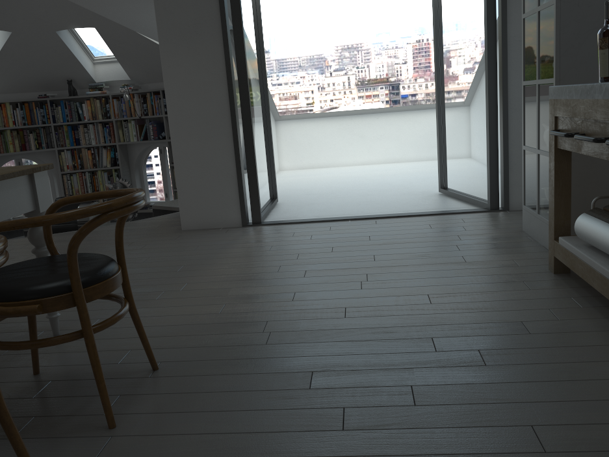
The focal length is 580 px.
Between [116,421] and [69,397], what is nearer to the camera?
[116,421]

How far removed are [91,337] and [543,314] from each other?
6.01 feet

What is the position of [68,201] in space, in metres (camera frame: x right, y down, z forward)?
(-0.89, -0.10, 2.19)

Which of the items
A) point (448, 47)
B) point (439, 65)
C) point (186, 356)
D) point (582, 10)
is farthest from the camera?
point (448, 47)

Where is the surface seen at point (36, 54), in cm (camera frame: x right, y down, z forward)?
(-390, -252, 835)

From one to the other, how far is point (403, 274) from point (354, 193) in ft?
9.66

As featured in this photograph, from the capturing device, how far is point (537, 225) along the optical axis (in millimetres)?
3620

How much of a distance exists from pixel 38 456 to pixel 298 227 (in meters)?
3.05

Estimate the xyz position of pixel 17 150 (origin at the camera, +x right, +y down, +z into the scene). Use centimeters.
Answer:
(-439, -119, 882)

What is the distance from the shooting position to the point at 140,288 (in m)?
3.34

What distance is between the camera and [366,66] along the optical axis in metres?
20.6

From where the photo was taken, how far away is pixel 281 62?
21402mm

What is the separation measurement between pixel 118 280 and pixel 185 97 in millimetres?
2944

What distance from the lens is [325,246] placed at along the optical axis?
3960 mm

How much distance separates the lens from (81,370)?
232cm

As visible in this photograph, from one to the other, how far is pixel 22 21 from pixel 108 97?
169cm

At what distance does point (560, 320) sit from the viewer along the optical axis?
2.42m

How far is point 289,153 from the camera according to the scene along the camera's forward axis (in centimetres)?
862

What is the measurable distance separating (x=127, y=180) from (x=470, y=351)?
8.19 meters

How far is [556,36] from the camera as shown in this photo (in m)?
3.09

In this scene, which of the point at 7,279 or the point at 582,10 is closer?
the point at 7,279

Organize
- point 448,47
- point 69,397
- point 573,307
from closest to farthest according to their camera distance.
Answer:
point 69,397, point 573,307, point 448,47

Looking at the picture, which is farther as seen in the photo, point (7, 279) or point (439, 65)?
point (439, 65)
